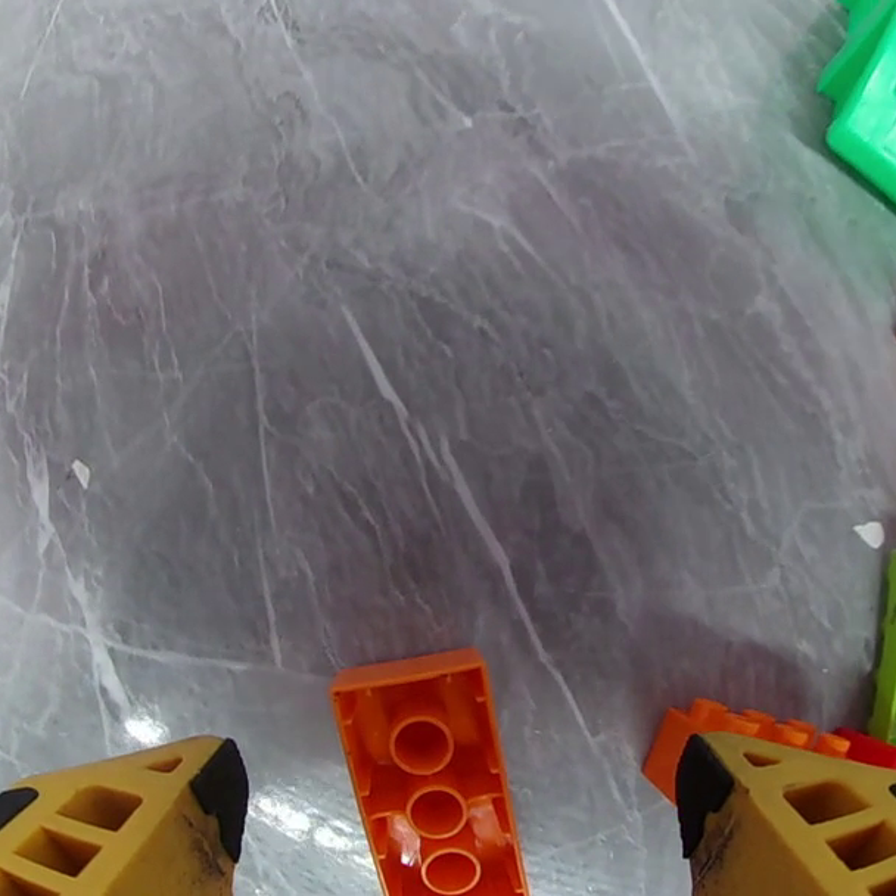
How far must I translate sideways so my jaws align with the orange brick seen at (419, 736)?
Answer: left by 0.5 in
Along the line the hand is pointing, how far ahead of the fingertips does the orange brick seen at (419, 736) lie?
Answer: 0.8 in
